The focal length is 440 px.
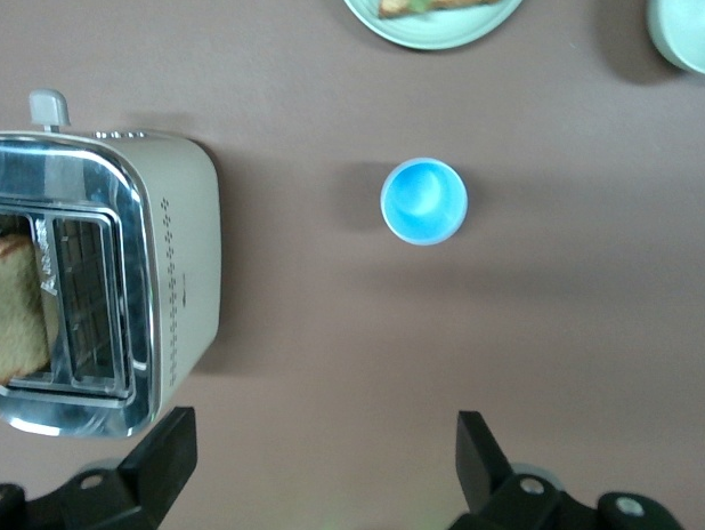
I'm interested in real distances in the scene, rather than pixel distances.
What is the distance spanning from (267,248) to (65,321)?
0.700ft

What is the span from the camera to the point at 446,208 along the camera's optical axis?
1.449 ft

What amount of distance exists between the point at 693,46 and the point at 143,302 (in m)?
0.54

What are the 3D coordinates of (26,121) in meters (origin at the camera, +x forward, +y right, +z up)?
(0.473, -0.349, 0.154)

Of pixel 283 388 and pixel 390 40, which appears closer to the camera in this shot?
pixel 390 40

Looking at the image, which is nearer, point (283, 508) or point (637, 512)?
point (637, 512)

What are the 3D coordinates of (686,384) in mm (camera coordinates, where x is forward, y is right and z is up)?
(534, 409, -146)

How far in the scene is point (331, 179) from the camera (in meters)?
0.48

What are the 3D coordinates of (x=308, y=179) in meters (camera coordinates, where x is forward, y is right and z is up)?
(0.481, -0.048, 0.092)

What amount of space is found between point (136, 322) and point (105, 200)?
9.7 cm

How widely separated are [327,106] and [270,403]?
36.6 cm

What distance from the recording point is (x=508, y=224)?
48.7cm

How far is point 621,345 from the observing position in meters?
0.52

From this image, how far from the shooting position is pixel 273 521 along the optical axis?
24.48 inches

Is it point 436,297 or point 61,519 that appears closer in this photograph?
point 61,519

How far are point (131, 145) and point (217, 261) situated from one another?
0.529 ft

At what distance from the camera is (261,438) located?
581mm

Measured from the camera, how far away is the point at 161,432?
0.13 metres

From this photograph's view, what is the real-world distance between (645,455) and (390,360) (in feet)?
1.18

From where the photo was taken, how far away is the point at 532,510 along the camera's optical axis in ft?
0.31

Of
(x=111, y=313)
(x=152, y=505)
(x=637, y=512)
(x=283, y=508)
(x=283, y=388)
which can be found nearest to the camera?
(x=637, y=512)

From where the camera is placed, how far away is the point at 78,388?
1.209ft

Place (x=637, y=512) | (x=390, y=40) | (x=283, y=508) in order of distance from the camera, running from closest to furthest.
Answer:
1. (x=637, y=512)
2. (x=390, y=40)
3. (x=283, y=508)
